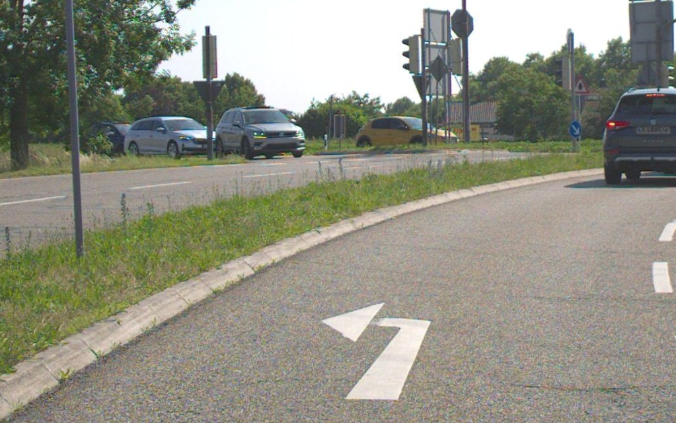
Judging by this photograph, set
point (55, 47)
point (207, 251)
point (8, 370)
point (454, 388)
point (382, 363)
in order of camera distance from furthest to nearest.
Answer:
point (55, 47) > point (207, 251) > point (382, 363) > point (454, 388) > point (8, 370)

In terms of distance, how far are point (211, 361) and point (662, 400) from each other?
2.69 m

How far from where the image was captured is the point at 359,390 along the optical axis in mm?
11284

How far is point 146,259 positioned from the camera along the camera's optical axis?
1736 cm

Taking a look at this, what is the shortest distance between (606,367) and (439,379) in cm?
121

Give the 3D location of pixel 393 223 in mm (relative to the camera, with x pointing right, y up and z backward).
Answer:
(612, -128, -24937)

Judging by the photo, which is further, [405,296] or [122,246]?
[122,246]

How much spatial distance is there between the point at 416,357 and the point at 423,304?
9.96 feet

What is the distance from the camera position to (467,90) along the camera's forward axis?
70.4m

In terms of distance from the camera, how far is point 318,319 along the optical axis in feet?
48.2

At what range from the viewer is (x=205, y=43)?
166 feet

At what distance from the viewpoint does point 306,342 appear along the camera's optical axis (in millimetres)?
13399

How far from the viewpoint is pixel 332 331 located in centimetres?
1402

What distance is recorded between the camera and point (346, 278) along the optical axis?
17927 mm

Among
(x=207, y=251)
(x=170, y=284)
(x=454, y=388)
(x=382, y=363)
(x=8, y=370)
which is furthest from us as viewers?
(x=207, y=251)

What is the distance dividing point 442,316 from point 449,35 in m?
54.6

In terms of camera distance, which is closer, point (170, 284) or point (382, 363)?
point (382, 363)

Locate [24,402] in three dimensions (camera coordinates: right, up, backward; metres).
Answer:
(-1.44, -0.87, -10.42)

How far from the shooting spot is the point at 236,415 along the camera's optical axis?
10449 millimetres

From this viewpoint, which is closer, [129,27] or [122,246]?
[122,246]

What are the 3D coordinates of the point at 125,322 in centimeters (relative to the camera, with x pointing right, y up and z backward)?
(-126, -65, -1348)

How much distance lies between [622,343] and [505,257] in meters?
6.52

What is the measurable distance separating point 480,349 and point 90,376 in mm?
2653
